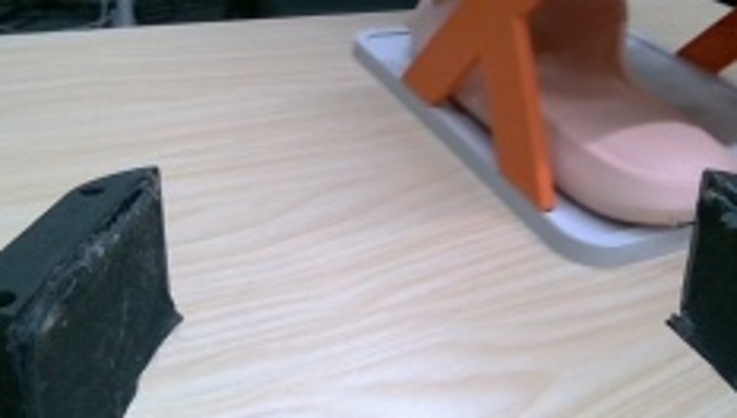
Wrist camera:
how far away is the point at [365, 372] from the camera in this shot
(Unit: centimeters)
about 24.3 cm
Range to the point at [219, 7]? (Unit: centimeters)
about 212.6 cm
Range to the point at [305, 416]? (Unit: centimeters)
about 22.5 cm
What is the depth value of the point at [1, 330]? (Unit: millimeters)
about 62 mm
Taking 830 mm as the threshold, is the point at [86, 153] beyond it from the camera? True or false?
false
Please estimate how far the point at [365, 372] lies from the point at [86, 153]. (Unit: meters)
about 0.187 m
